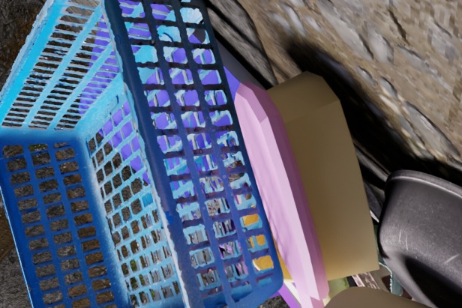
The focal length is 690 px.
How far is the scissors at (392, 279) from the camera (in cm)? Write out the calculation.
Edges: (375, 225), (401, 295)
True size across the view ≈ 5.7 cm
Apparent size = √((401 - 375)² + (295 - 225)²) = 75 px
Depth = focal length × true size / apparent size = 690 × 5.7 / 75 = 52.4 cm
